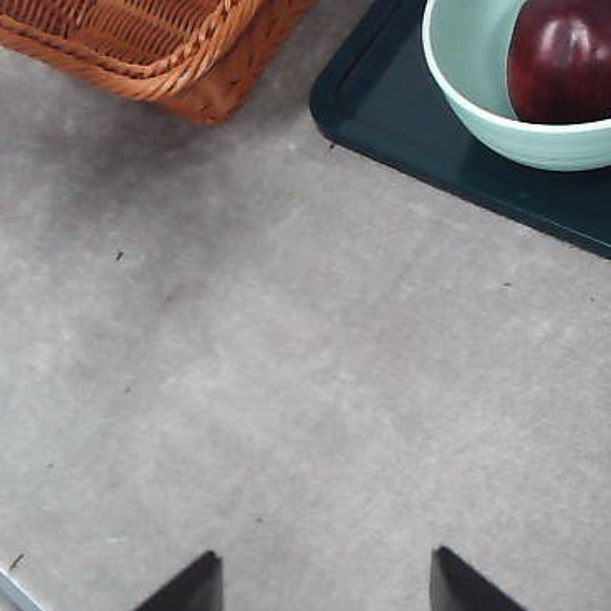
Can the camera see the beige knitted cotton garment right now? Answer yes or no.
no

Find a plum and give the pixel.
(586,55)

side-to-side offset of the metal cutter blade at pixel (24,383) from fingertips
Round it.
not in view

